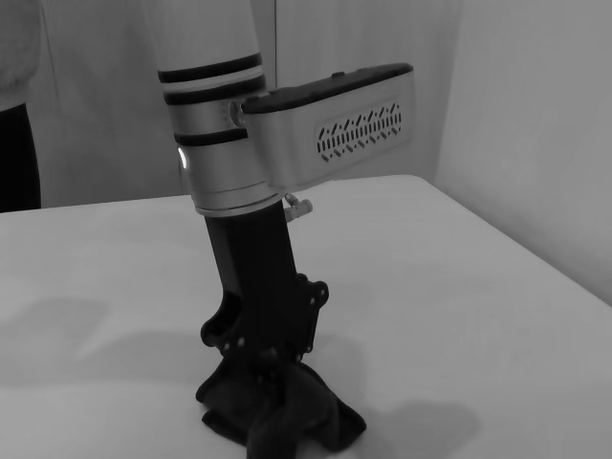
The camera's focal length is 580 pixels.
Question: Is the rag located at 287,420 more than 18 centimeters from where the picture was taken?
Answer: Yes

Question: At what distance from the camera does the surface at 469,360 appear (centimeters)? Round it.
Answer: Depth: 47 centimeters.

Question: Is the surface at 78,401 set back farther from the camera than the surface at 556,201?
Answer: No

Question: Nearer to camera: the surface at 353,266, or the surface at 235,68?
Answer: The surface at 235,68 is closest.

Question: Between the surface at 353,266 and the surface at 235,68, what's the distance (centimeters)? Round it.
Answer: It comes to 34 centimeters.

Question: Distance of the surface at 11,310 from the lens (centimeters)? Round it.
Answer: Around 51 centimeters.

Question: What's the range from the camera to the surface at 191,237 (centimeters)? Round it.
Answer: I'd estimate 65 centimeters.

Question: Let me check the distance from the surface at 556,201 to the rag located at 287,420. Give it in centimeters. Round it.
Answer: Best guess: 43 centimeters.

